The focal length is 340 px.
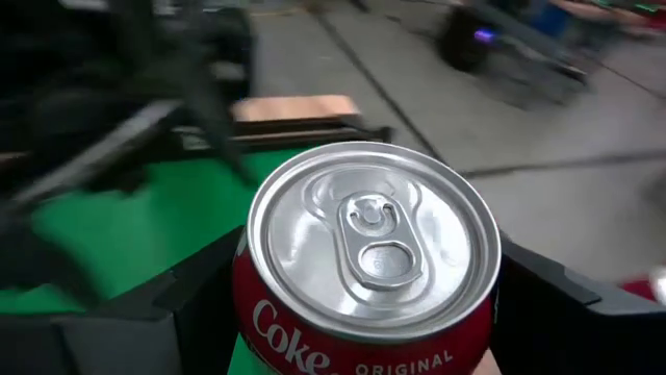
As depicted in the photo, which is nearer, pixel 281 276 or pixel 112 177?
pixel 281 276

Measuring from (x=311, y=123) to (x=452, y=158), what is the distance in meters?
1.770

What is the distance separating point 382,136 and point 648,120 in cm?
393.8

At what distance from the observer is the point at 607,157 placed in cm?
259.1

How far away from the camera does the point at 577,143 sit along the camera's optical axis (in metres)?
2.698

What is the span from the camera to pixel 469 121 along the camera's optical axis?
8.805 feet

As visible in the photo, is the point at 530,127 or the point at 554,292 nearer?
the point at 554,292

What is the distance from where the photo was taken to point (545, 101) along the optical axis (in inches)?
125.84

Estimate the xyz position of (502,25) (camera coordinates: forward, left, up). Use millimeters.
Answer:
(3022, -1540, 1439)

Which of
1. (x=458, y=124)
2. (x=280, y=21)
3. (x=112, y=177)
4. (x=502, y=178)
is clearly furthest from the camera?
(x=280, y=21)

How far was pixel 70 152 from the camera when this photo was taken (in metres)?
0.162

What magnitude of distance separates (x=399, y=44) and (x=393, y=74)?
2.626ft

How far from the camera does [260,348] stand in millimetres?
70

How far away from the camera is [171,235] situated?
18.17 inches

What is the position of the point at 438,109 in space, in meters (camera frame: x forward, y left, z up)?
(2.728, -0.865, 0.608)

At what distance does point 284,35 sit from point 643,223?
3.180 metres

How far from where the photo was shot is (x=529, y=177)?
2249 millimetres

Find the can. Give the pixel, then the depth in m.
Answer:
(366, 273), 0.068 m
